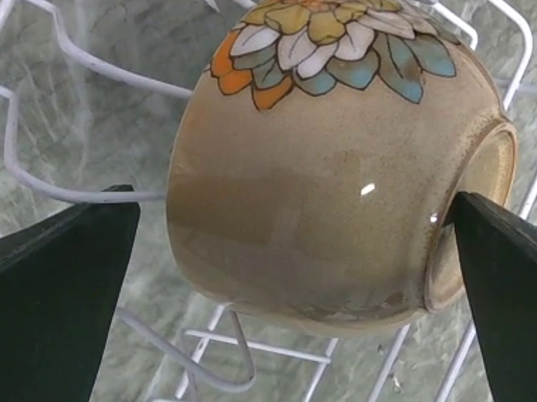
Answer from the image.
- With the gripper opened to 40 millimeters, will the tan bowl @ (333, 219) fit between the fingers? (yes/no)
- No
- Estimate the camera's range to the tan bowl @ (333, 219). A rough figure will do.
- Looks like 129 millimeters.
